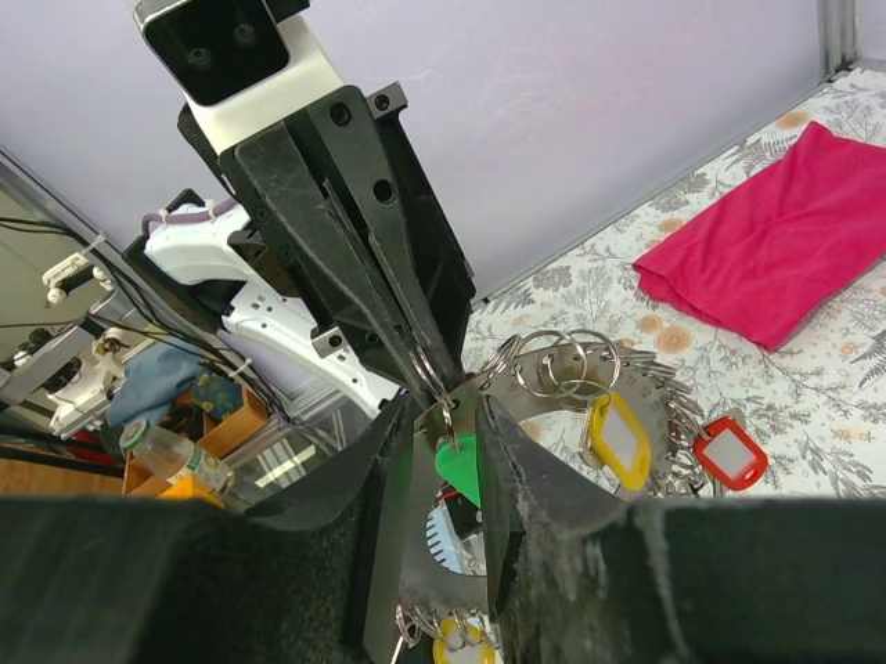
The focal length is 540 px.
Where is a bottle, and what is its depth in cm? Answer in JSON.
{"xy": [168, 453], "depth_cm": 76.2}
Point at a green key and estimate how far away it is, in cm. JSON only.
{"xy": [457, 466], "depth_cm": 17.1}
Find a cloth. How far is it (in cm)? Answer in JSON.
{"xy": [798, 231], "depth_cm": 60.8}
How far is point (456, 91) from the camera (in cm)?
70.7
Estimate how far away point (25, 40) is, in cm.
54.5
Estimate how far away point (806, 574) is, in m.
0.031
